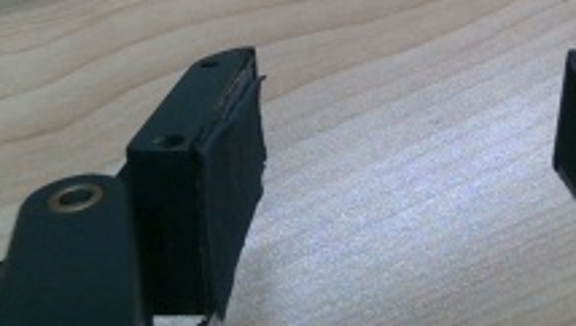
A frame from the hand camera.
Could you estimate how far the surface at (6,17) is from the camera in meters? Roughly is fine. Reply in plain English. Answer: Somewhere near 0.17 m.
What is the distance between the camera and the surface at (92,6) in meters? Roughly is fine. Reply in plain English. Answer: Somewhere near 0.18 m.
Of the two, the surface at (181,295) and the surface at (292,103), which one is farther back? Reply in plain English. Answer: The surface at (292,103) is further away.
